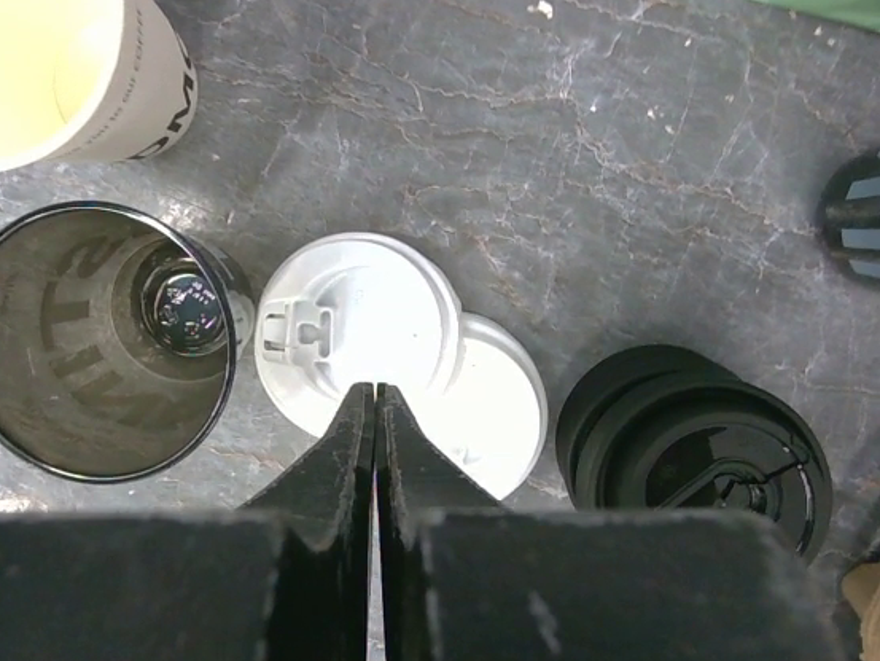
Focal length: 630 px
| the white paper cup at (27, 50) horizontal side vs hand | left |
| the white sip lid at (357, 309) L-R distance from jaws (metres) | left by 0.009 |
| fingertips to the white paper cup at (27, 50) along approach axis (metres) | 0.160 |
